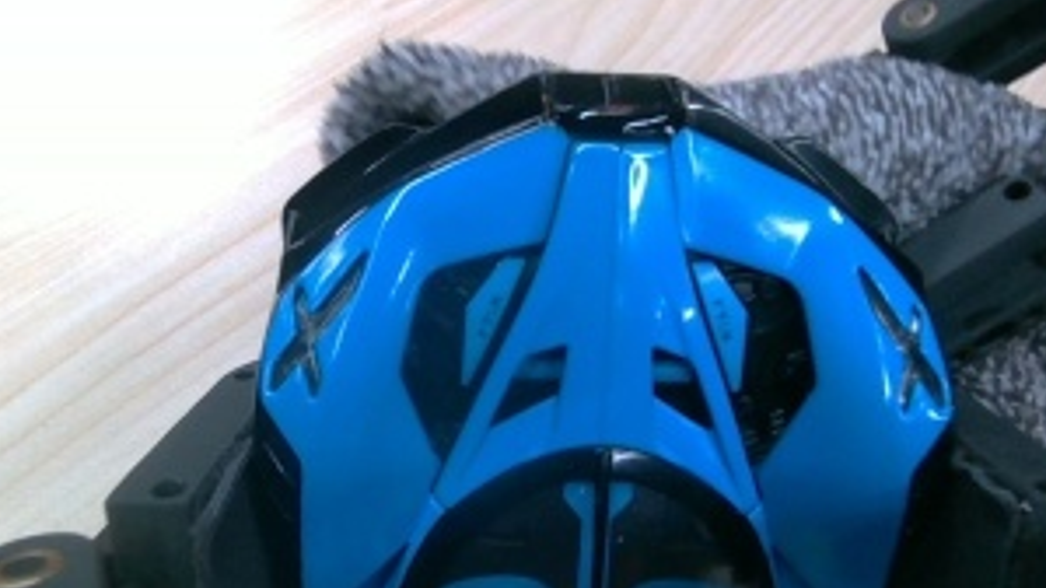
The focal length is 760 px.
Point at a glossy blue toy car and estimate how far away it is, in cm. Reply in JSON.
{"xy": [606, 383], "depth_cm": 6.6}
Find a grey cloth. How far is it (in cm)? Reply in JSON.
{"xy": [932, 131], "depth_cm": 9.5}
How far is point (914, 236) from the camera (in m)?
0.098
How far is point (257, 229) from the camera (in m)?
0.236
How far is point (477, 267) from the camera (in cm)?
6.6
